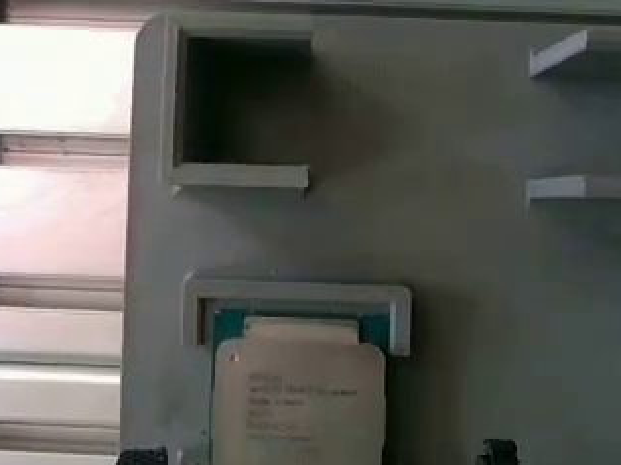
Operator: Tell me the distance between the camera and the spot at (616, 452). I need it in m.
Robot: It's about 0.219 m away.
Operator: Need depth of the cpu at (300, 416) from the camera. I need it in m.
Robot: It's roughly 0.199 m from the lens.
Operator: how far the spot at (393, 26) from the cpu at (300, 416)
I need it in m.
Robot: I'd say 0.106 m.
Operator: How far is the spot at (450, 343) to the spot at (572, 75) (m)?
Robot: Somewhere around 0.078 m.
